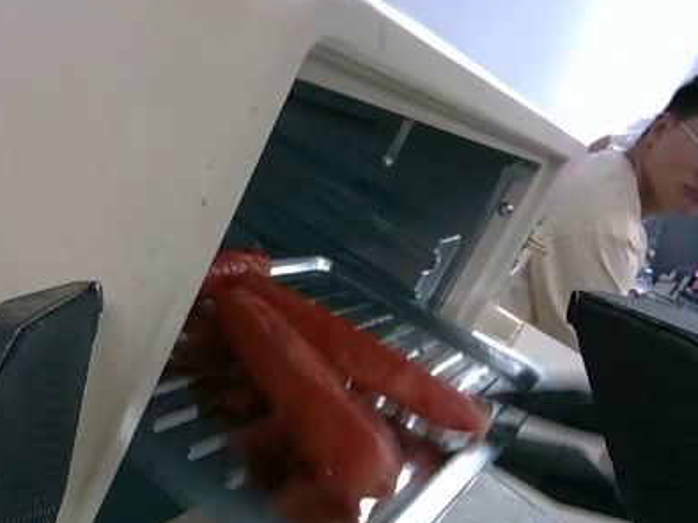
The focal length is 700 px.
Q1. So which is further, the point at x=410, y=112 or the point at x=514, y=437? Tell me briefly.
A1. The point at x=514, y=437 lies farther out.

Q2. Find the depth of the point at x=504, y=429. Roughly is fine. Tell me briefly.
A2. It's about 25 cm away.

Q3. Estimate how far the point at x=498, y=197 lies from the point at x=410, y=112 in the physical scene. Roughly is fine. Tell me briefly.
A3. I'd say 20 cm.

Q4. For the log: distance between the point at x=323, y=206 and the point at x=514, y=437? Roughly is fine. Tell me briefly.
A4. ~19 cm

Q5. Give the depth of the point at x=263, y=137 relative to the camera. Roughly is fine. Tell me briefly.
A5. Approximately 11 cm.

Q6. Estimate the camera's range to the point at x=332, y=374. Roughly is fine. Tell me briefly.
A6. Estimated at 21 cm.

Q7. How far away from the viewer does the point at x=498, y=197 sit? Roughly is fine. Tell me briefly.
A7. 37 cm or so.

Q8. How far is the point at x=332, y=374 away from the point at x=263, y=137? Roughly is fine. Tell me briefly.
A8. About 12 cm, straight-line.

